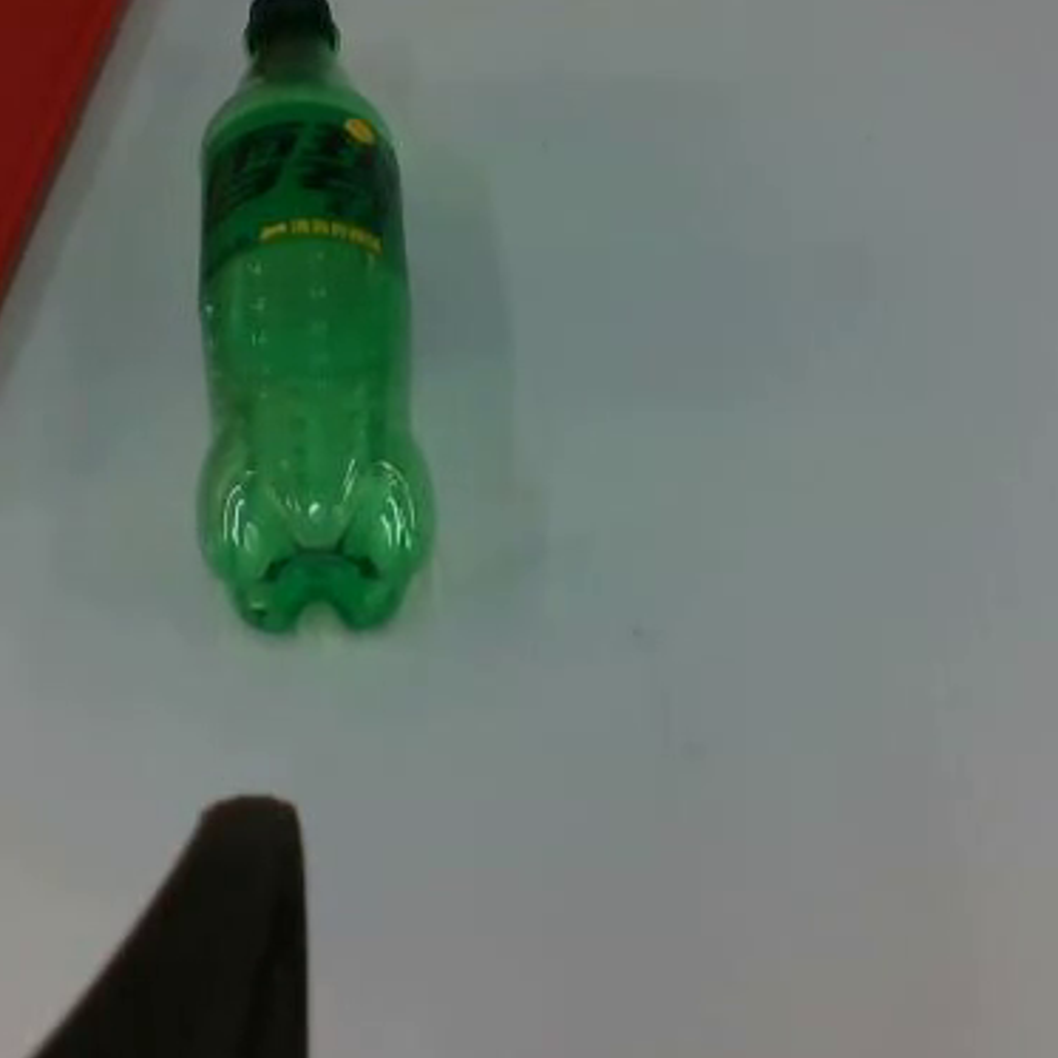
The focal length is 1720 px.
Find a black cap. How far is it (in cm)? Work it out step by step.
Location: (285, 9)
Opposite edges: (252, 19), (331, 13)
Apparent span = sqrt((331 - 252)**2 + (19 - 13)**2) = 79 px
Physical span ~ 2.6 cm
Distance = focal length * physical span / apparent span = 1720 * 2.6 / 79 = 56.6 cm
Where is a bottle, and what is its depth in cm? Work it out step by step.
Location: (316, 503)
Opposite edges: (202, 307), (407, 307)
Apparent span = 407 - 202 = 205 px
Physical span ~ 5.7 cm
Distance = focal length * physical span / apparent span = 1720 * 5.7 / 205 = 47.8 cm
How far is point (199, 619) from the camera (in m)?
0.467
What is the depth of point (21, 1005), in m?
0.398
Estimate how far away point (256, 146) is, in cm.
50.7
